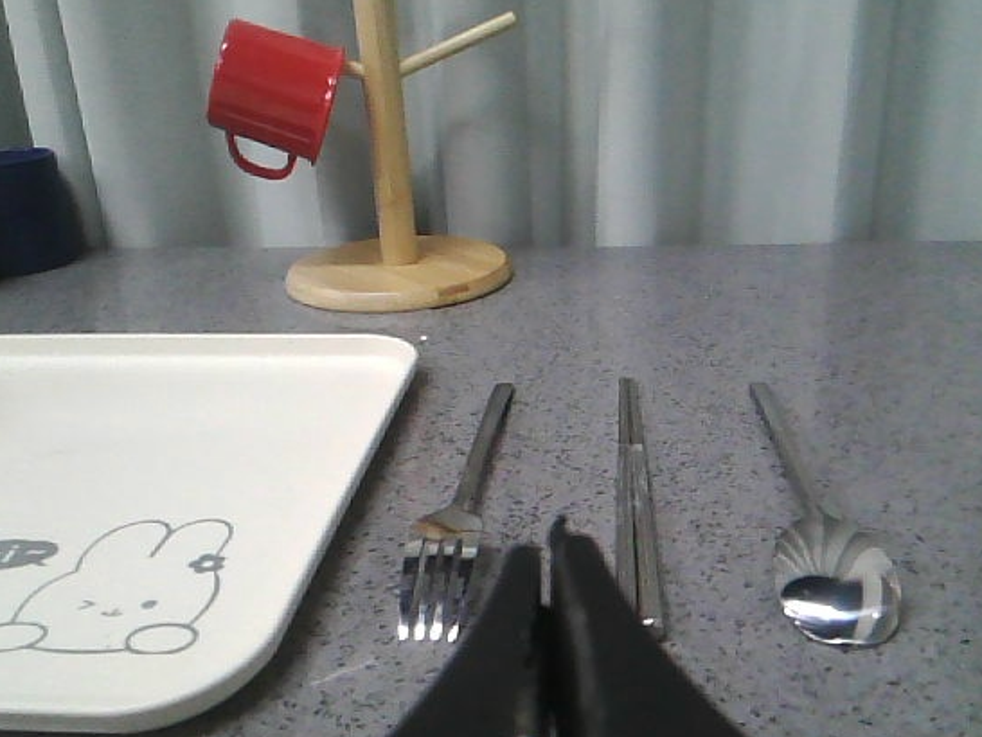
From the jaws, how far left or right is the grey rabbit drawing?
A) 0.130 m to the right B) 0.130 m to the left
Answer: B
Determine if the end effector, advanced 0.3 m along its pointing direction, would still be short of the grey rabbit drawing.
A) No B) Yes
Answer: A
